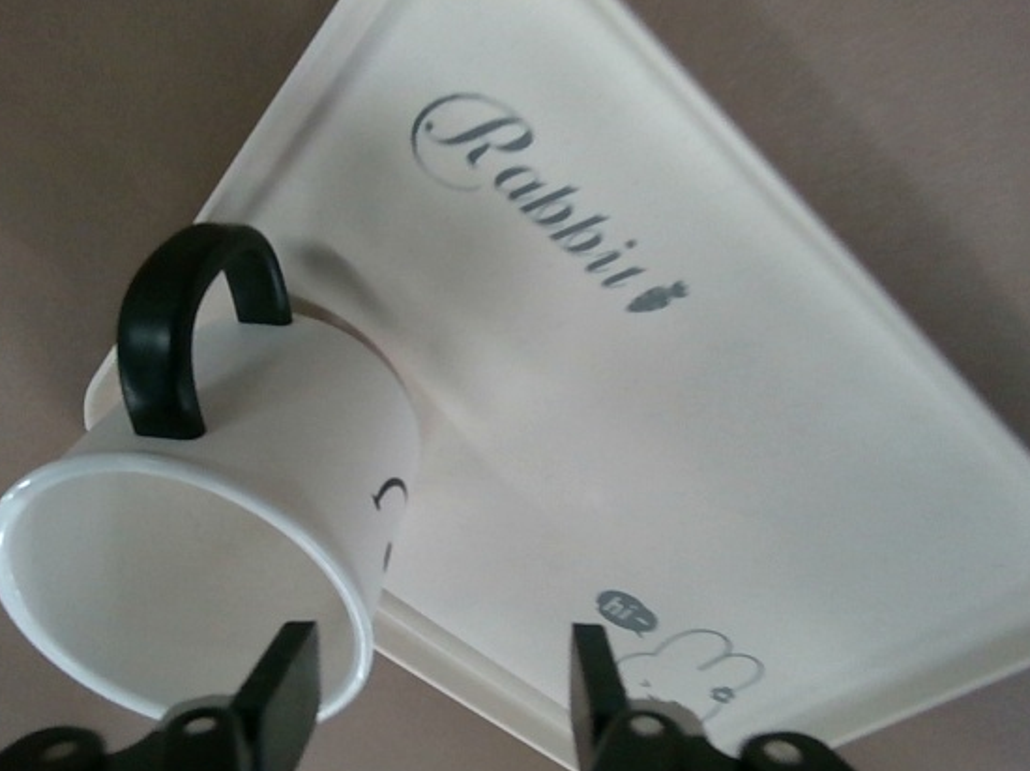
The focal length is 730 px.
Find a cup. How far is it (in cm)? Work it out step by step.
Position in the image: (150, 556)
Endpoints: (115, 701), (340, 329)
Apparent span = sqrt((340 - 115)**2 + (701 - 329)**2) = 435 px
Physical span ~ 11.9 cm
Depth = focal length * physical span / apparent span = 730 * 11.9 / 435 = 20.0 cm
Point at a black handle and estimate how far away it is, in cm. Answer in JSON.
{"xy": [167, 290], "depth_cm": 15.2}
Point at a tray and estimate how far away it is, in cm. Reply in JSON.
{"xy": [699, 448], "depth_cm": 23.0}
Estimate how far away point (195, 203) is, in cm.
20.9
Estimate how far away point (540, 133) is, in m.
0.18
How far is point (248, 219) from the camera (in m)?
0.20
